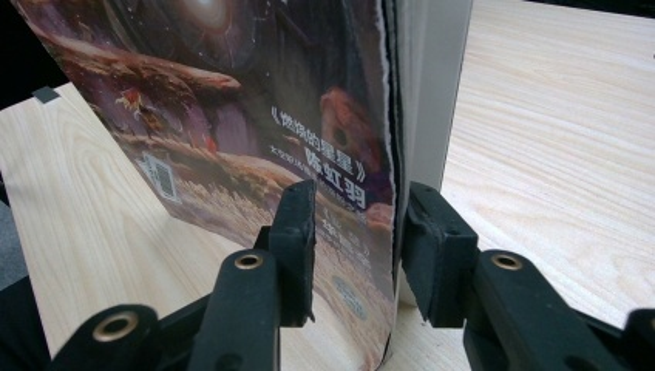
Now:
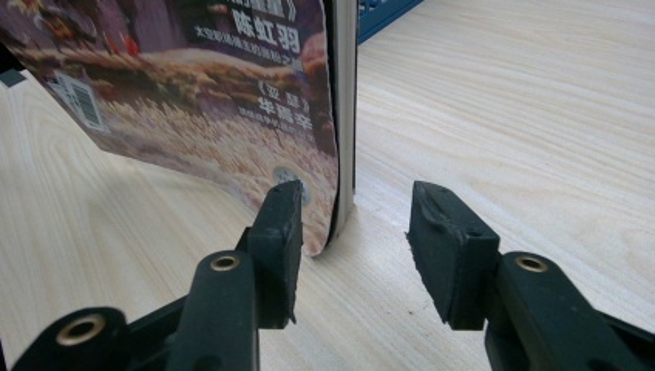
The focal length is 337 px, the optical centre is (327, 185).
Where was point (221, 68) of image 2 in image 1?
moved
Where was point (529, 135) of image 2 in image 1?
[529, 166]
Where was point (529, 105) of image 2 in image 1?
[529, 139]
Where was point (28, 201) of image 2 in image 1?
[66, 211]
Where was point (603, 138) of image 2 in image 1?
[596, 172]
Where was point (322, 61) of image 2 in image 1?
moved
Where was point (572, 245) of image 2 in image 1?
[568, 268]
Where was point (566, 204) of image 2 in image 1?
[563, 231]
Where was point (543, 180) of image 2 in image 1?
[542, 208]
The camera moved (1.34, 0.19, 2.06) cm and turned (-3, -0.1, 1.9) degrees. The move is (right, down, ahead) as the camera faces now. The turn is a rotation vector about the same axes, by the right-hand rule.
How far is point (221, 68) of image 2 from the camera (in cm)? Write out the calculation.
Same point in image 1: it moved, so can't triangulate
Estimated depth ≈ 13.9 cm
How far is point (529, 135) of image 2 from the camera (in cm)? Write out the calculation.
Same point in image 1: (529, 166)
Lens distortion: small
Without the rotation = (529, 166) rotated by (3, 0.1, -1.9) degrees = (530, 141)
Disparity in y = 141 − 135 = 6 px, too small to triangulate
Estimated depth ≈ 21.6 cm
